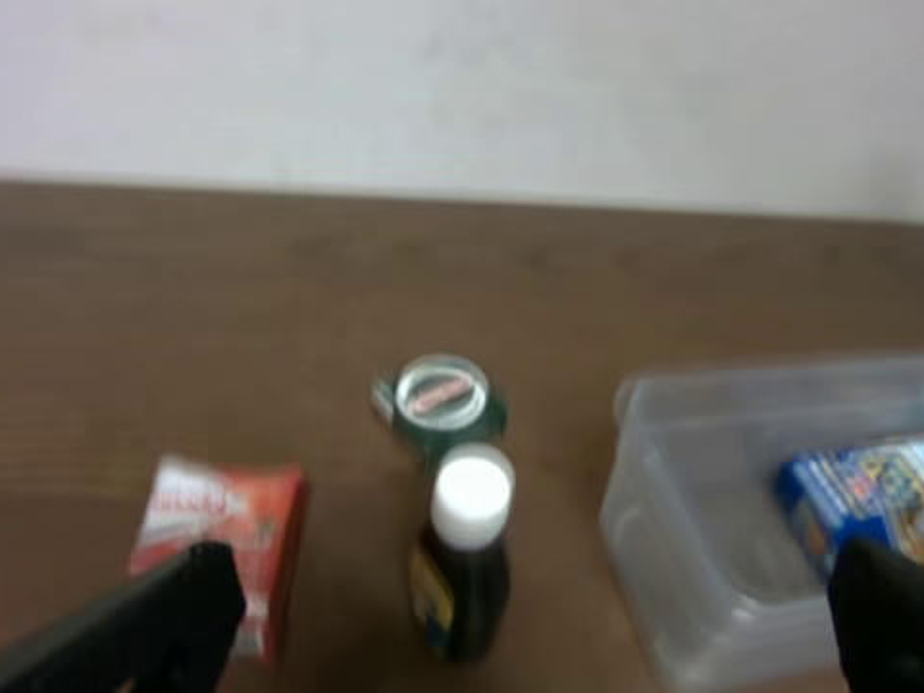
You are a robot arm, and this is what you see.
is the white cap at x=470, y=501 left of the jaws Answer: yes
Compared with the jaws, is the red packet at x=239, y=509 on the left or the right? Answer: left
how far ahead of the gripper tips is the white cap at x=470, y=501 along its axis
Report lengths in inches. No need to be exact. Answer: 5in
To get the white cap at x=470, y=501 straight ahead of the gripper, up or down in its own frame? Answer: down
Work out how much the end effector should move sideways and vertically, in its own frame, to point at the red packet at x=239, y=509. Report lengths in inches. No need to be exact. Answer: 5in left, 5in down
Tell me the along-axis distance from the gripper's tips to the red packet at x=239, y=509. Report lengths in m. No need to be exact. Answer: 0.17m
